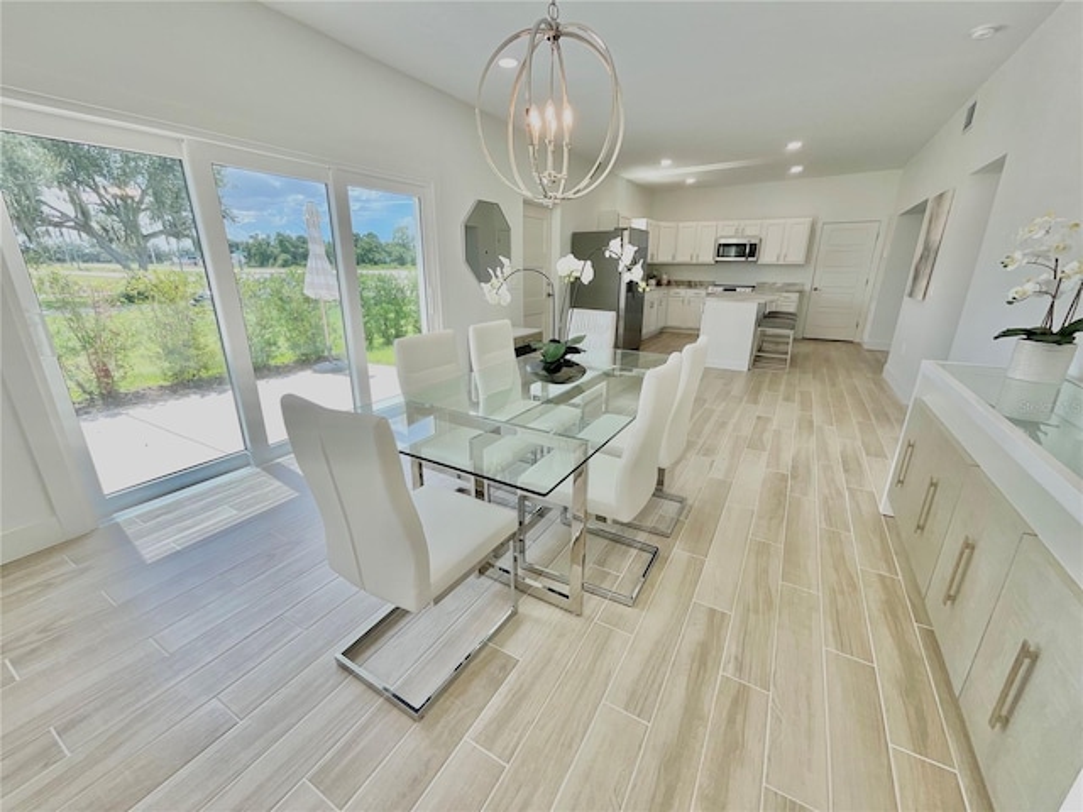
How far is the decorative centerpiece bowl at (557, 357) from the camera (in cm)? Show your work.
Edges: (528, 369), (585, 369)
Physical size: about 32.8 cm
Size in the image = 585 - 528 = 57 px
Focal length: about 420 px
Depth = focal length * physical size / size in the image = 420 * 32.8 / 57 = 241.7 cm
